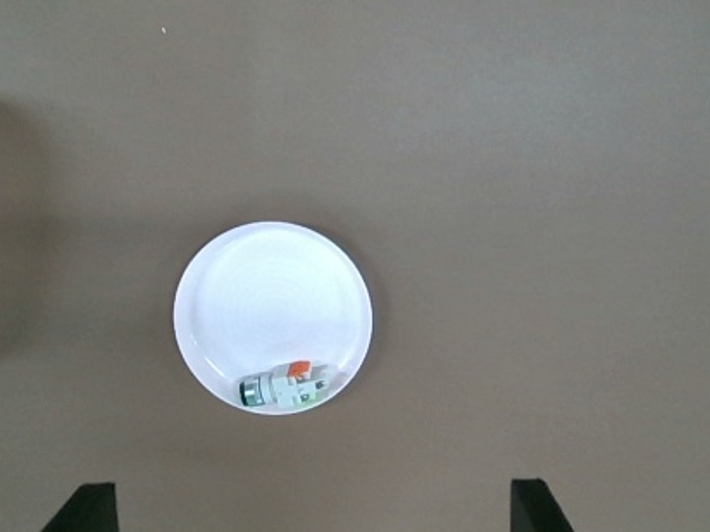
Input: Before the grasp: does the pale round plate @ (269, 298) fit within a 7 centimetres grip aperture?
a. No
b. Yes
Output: a
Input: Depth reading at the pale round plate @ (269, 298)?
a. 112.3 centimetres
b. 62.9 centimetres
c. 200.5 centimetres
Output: b
